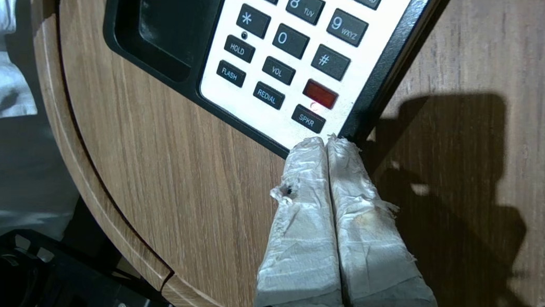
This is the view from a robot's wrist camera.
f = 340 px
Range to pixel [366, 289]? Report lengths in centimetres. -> 6.8cm
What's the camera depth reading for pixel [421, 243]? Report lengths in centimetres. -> 17.0cm
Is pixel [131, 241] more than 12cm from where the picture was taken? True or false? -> True
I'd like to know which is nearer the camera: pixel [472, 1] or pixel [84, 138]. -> Pixel [472, 1]
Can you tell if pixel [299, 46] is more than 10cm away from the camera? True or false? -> True
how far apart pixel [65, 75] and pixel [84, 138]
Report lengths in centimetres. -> 4.8cm
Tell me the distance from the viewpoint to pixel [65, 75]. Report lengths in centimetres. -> 26.1cm
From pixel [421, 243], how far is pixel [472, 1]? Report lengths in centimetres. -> 11.7cm
